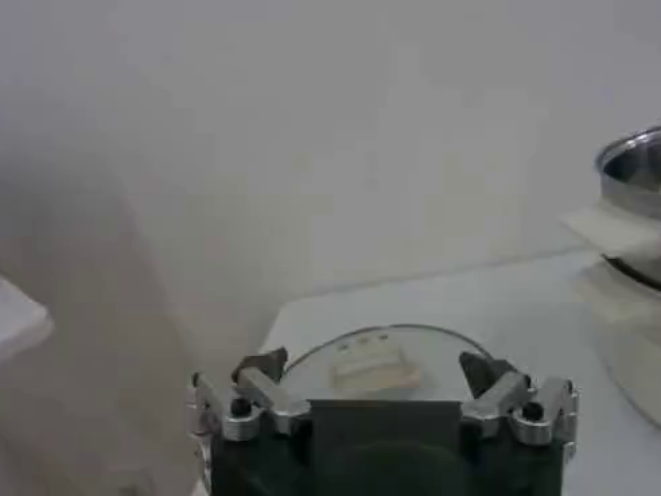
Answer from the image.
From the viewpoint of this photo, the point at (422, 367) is 53.4 centimetres away.
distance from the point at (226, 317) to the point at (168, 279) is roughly 12.4 centimetres
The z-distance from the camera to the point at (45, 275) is 84.8 centimetres.
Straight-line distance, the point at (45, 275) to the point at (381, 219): 63.4 centimetres.
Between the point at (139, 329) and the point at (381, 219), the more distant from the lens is the point at (139, 329).
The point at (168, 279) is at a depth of 82.0 centimetres.
